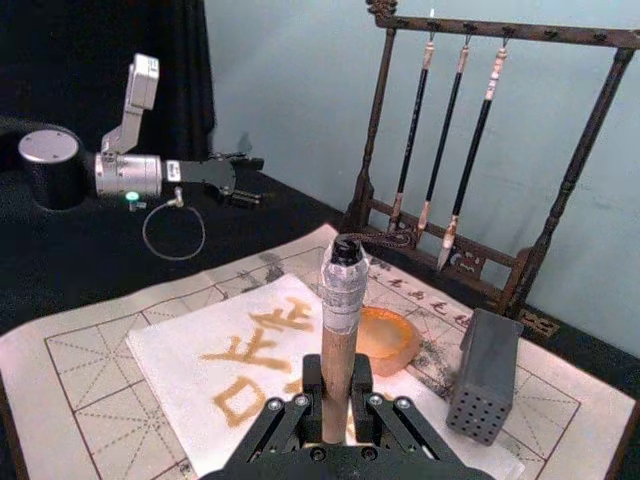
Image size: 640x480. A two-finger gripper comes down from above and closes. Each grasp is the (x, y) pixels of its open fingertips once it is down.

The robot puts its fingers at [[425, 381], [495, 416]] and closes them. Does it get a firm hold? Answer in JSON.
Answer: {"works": false, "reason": "finger_hits_object"}

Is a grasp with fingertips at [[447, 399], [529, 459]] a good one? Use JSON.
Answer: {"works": false, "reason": "off_balance"}

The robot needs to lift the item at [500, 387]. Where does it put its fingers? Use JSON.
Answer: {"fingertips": [[451, 360], [519, 387]]}

